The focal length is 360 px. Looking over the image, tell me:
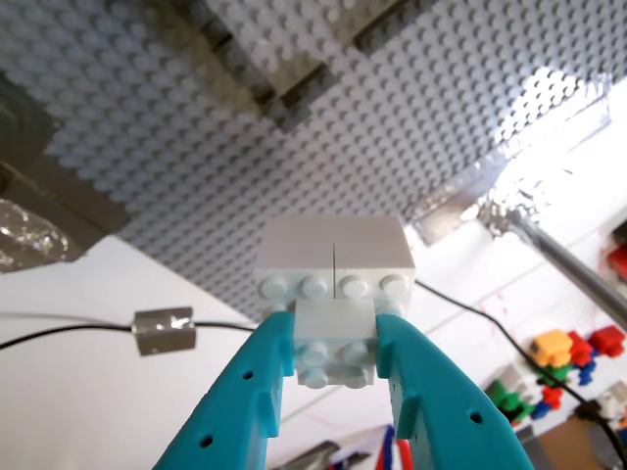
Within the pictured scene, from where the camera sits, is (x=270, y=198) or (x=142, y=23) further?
(x=270, y=198)

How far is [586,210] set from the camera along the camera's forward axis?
0.288m

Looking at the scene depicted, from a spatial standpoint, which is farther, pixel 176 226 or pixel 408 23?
pixel 176 226

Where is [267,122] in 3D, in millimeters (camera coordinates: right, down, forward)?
(-16, -62, 170)

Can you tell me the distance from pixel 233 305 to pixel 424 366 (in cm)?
17.6

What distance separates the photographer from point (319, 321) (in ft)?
0.390

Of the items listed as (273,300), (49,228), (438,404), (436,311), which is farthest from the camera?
(436,311)

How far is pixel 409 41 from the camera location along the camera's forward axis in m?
0.164

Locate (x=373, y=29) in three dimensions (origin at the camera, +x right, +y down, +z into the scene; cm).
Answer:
(2.9, -9.2, 15.0)

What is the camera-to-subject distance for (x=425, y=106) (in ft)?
0.616

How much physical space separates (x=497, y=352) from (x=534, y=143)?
0.273m

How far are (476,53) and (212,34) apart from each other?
0.125m

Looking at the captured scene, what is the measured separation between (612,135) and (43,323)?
37.0cm

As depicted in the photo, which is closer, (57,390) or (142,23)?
(142,23)

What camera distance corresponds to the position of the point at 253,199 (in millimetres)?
196

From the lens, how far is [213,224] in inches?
7.90

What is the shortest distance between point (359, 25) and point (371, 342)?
127mm

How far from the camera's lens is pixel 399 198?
8.83 inches

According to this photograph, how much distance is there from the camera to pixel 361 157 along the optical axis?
19.7 centimetres

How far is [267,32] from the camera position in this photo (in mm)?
146

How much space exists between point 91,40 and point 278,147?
8.3 centimetres

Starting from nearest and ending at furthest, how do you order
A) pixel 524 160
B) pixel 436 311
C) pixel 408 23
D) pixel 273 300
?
pixel 273 300, pixel 408 23, pixel 524 160, pixel 436 311

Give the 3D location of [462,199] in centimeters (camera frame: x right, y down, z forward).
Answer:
(10.4, -3.8, 24.1)
